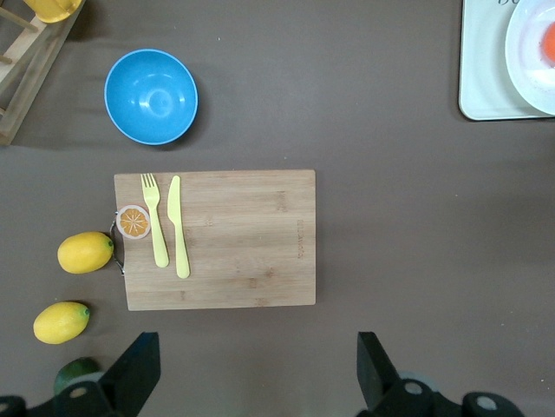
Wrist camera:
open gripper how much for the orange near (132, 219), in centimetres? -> About 5.5 cm
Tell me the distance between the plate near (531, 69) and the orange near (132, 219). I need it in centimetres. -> About 70.7 cm
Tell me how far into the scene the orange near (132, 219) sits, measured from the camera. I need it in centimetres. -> About 55.3 cm
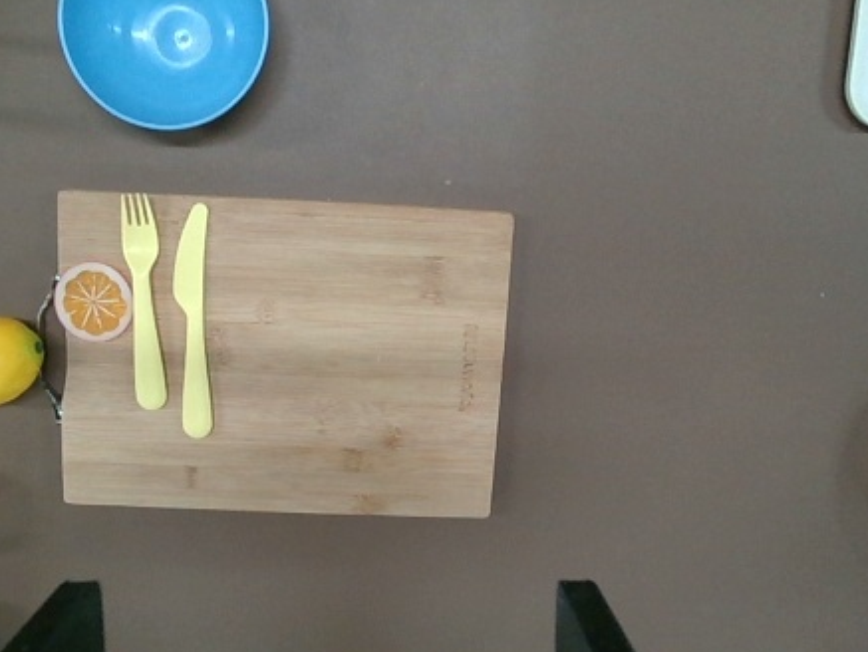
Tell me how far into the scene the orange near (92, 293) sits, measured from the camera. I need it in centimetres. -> About 55.6 cm
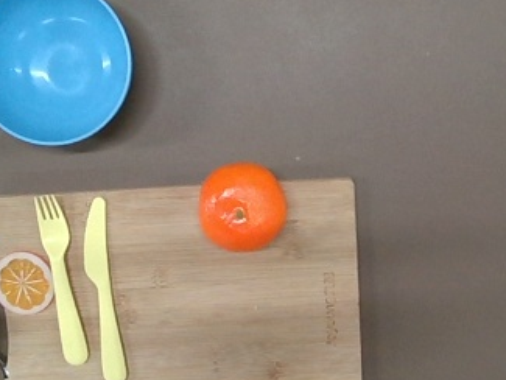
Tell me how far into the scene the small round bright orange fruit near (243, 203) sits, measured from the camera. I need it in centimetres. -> About 48.4 cm
